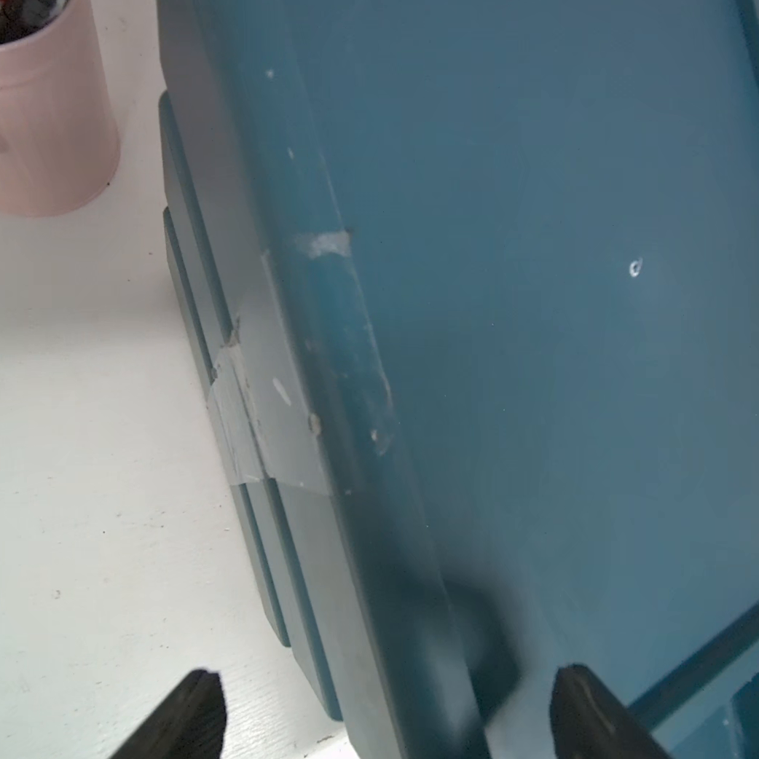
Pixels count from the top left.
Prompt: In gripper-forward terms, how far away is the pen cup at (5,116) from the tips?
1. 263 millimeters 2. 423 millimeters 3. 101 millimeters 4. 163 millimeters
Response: 4

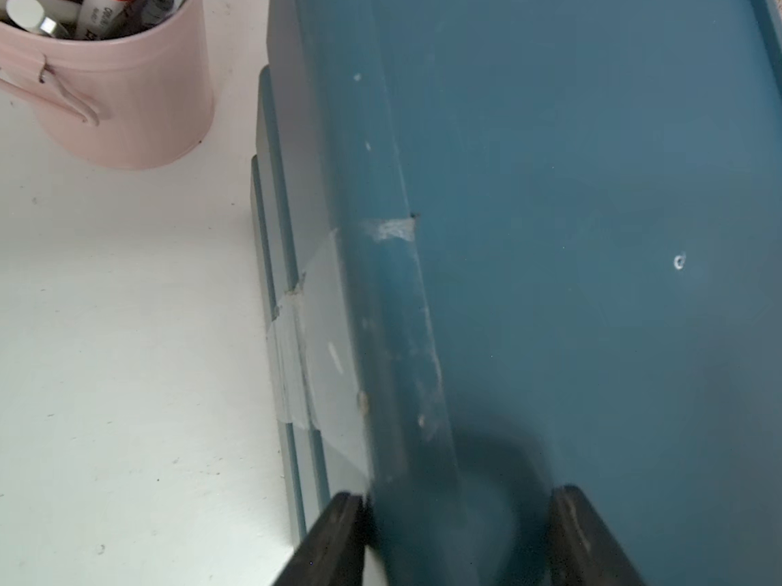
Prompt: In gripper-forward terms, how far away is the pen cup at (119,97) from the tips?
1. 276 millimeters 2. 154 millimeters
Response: 2

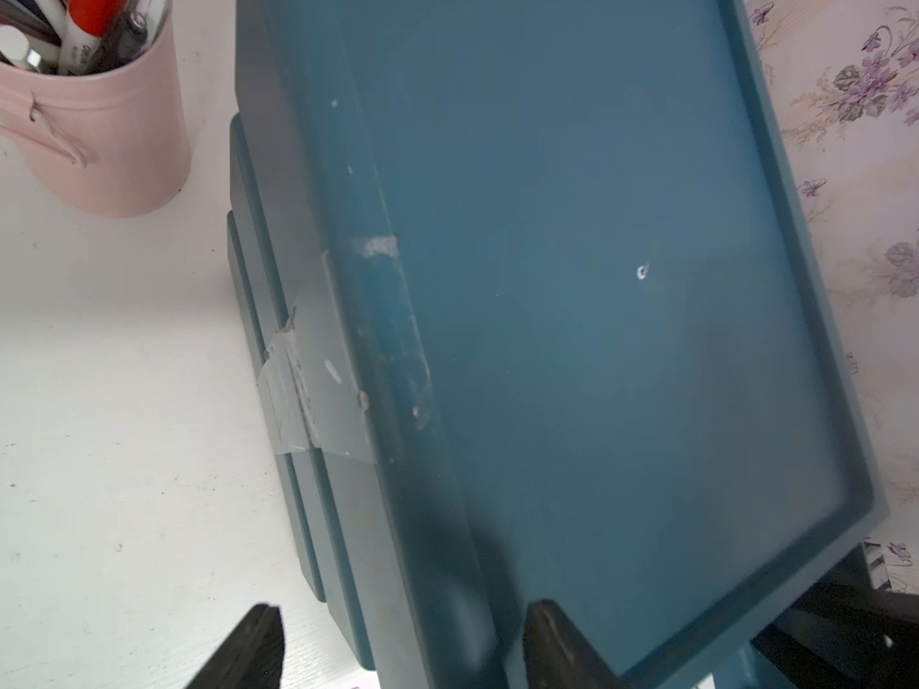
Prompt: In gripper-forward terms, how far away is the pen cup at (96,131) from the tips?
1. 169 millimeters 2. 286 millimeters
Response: 1

